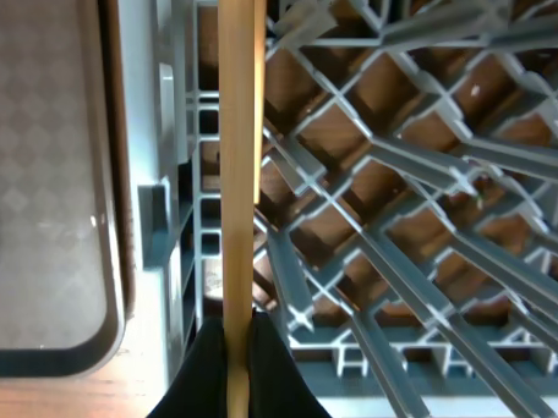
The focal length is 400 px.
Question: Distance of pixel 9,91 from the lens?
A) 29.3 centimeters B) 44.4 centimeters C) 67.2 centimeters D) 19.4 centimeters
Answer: D

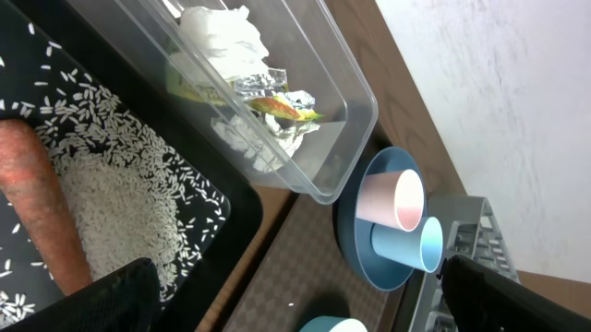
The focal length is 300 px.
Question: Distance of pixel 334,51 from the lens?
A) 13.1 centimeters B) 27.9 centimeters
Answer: B

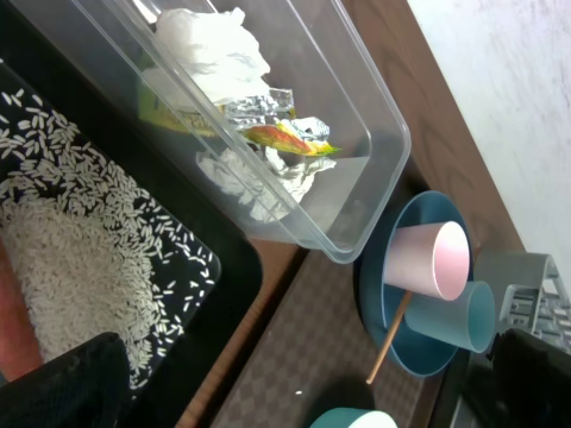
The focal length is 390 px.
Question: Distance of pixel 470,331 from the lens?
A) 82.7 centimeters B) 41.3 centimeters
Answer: B

